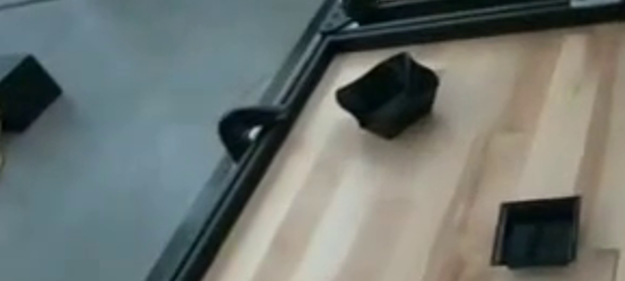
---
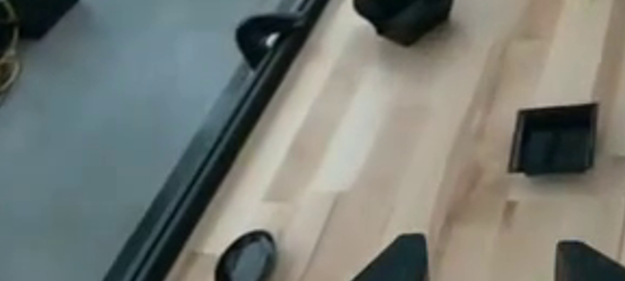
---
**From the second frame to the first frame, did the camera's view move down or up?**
Up.

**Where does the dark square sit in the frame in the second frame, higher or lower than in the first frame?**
Higher.

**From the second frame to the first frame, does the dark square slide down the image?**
Yes.

